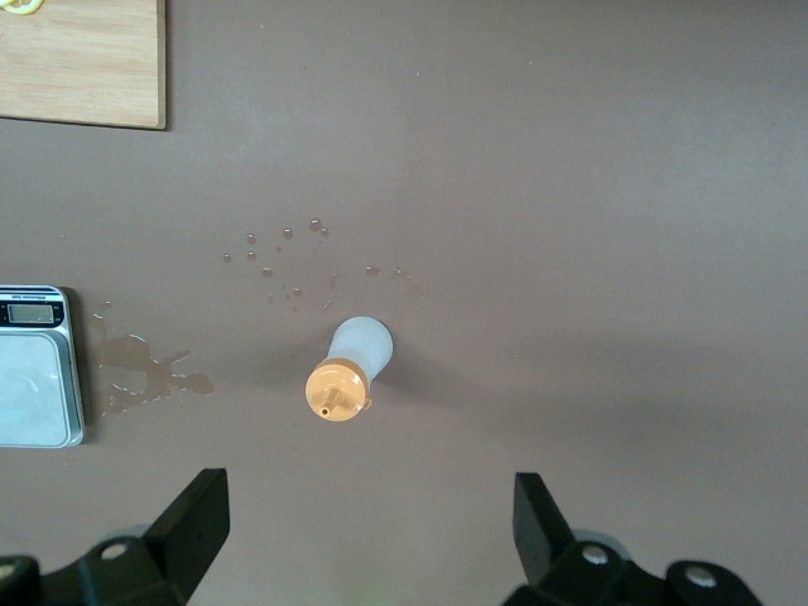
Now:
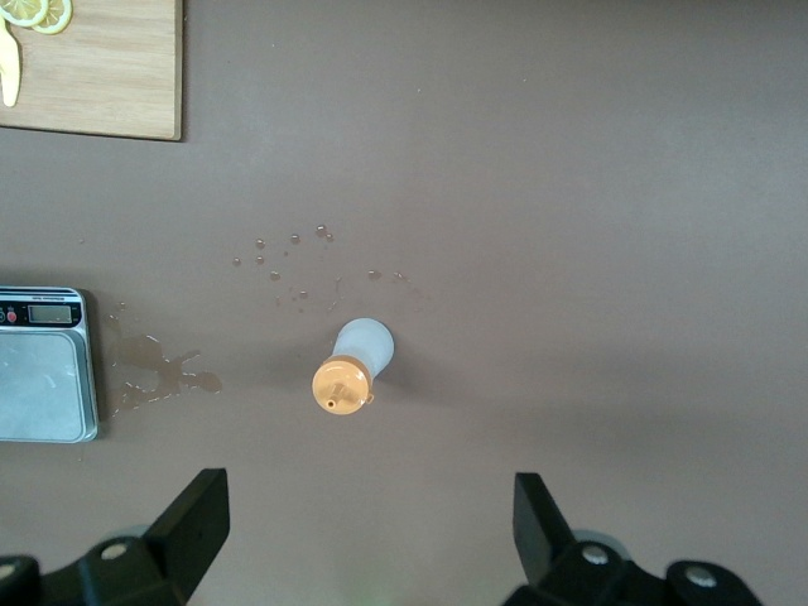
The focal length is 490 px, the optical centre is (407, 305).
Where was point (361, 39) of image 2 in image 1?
[356, 19]
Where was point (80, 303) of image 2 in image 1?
[62, 302]
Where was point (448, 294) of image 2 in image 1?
[450, 291]
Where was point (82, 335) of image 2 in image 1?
[65, 335]
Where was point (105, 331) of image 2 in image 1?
[90, 331]
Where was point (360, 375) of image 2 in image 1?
[356, 379]
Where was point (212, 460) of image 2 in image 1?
[208, 462]
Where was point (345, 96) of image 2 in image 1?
[339, 81]
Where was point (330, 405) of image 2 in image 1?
[324, 413]
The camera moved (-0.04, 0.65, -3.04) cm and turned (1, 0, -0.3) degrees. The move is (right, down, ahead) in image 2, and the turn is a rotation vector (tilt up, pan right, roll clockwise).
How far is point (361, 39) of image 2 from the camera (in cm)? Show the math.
Match in image 1: (356, 19)
Lens distortion: small
With the camera's turn undone = (356, 19) rotated by (-1, 0, 0.3) degrees = (358, 30)
Shift in y = 30 - 39 = -9 px, too small to triangulate
Depth: about 54.9 cm
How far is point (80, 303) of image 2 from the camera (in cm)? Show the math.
Match in image 1: (62, 302)
Lens distortion: small
With the camera's turn undone = (62, 302) rotated by (-1, 0, 0.3) degrees = (62, 309)
Shift in x = 62 - 80 = -18 px
Pixels from centre = 62 - 407 = -345 px
Depth = (focal length * move right - pixels from centre * move ahead) / shift = (490 * (-0.04) - (-345) * (-3.04)) / (-18) = (-19.6 - 1048.8) / (-18) = -1068.4 / (-18) = 59.4 cm
